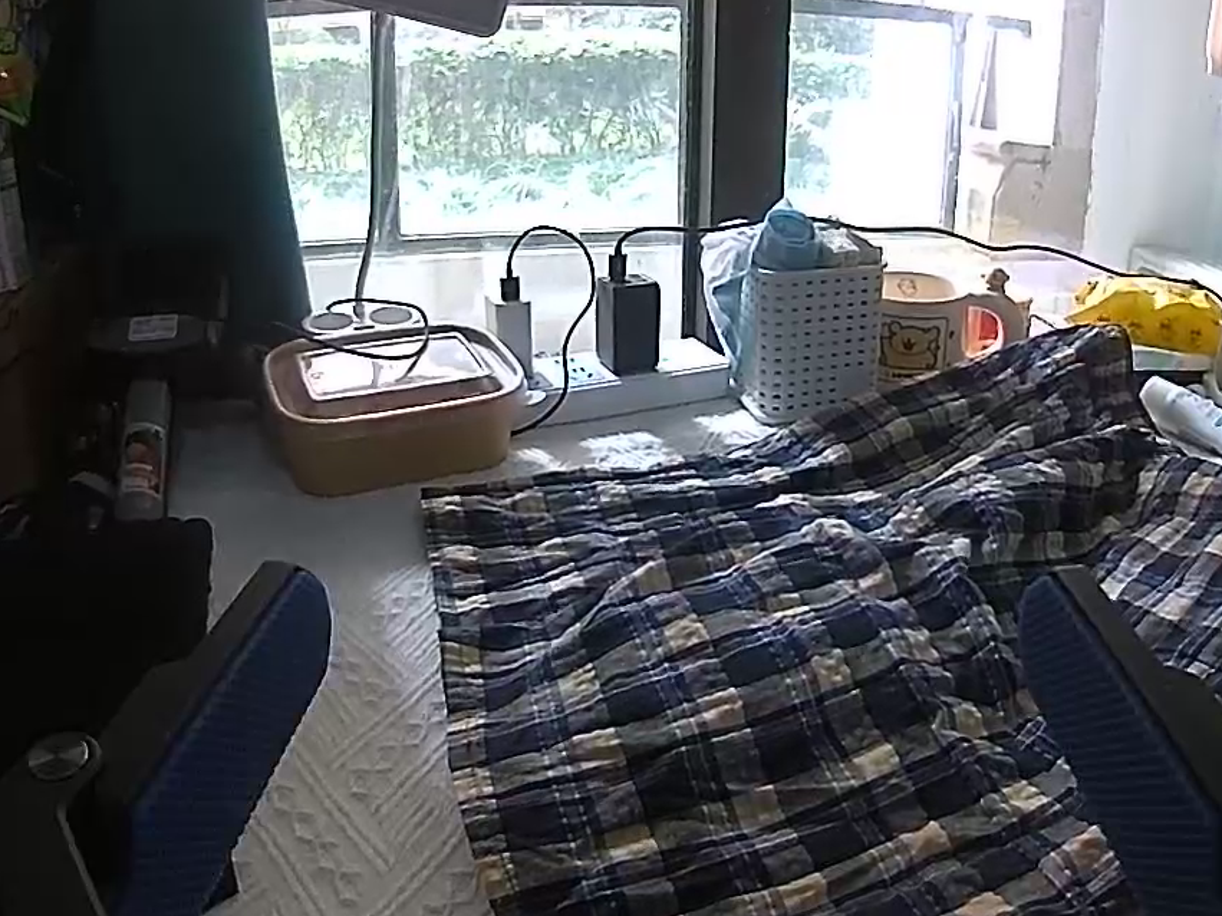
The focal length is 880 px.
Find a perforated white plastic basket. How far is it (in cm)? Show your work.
Pixel: (807, 322)
Opposite edges: (740, 326), (878, 333)
Span in pixels = √((878 - 740)² + (333 - 326)²) = 138 px
Physical span ≈ 10.2 cm
Depth = focal length × physical span / span in pixels = 880 × 10.2 / 138 = 65.0 cm
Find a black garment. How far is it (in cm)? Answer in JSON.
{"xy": [25, 620], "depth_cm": 31.1}
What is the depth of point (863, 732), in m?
0.303
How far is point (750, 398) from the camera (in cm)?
64.3
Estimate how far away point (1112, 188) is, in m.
2.242
